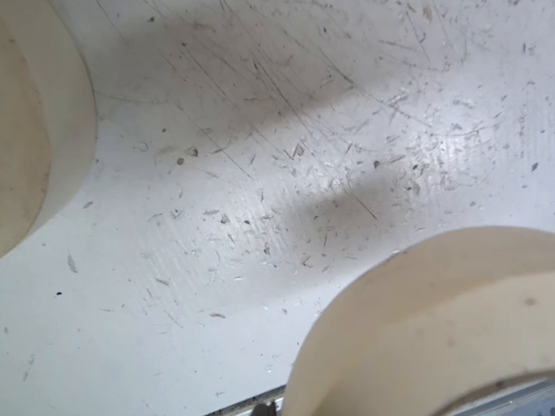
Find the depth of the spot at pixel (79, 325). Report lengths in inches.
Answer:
7.7 inches
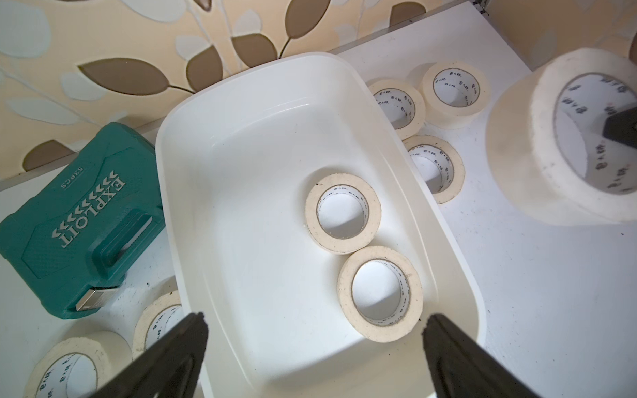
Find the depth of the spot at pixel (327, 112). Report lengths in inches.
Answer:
17.0 inches
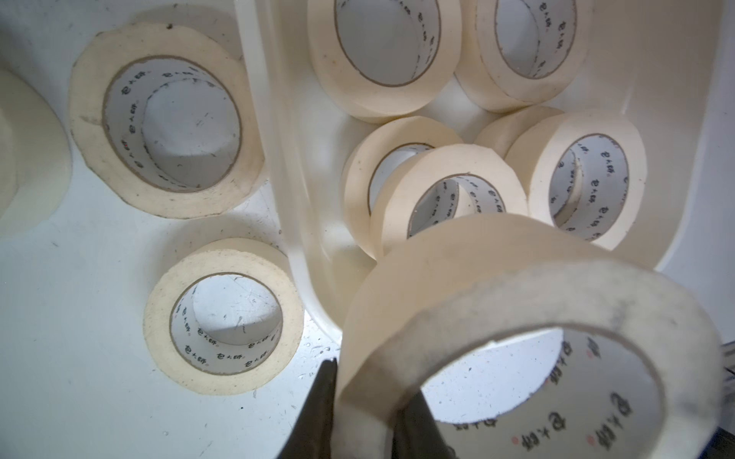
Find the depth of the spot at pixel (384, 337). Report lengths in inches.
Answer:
2.4 inches
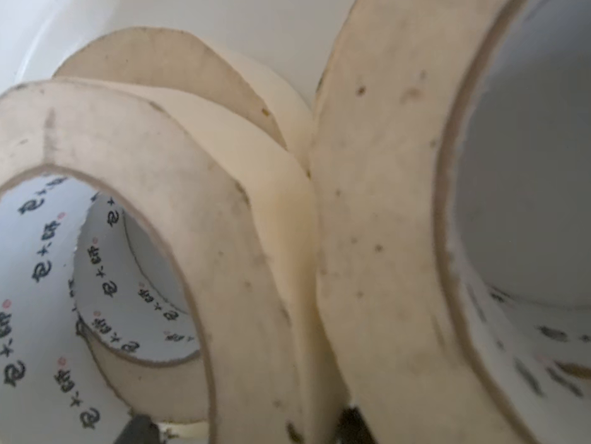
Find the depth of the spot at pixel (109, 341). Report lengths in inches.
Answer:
4.8 inches
